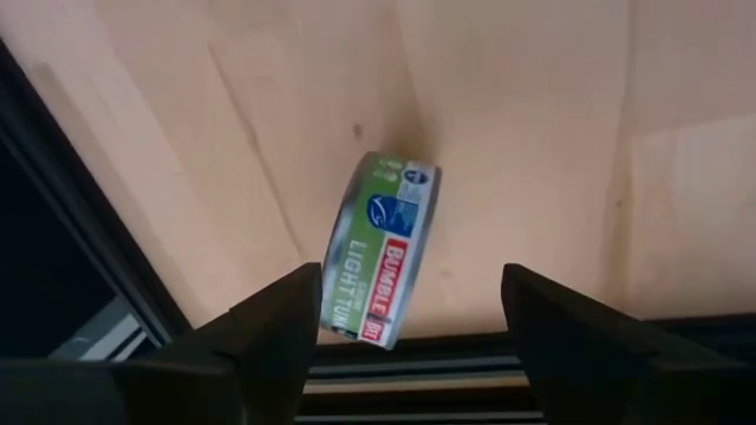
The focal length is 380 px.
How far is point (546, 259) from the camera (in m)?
0.22
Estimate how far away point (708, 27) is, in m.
0.15
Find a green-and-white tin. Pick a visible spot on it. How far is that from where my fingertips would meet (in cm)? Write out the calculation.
Where the fingertips would meet: at (416, 283), depth: about 11.0 cm
Green-and-white tin: at (379, 236), depth: about 14.5 cm
Ahead = object depth - fingertip depth = 14.5 - 11.0 = 3.5 cm
Right of the fingertips: about -1.1 cm
Down from the fingertips: about -1.2 cm
Straight-line distance = sqrt(ahead^2 + right^2 + down^2) = sqrt(3.5^2 + (-1.1)^2 + (-1.2)^2) = 3.9 cm
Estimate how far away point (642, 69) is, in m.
0.17
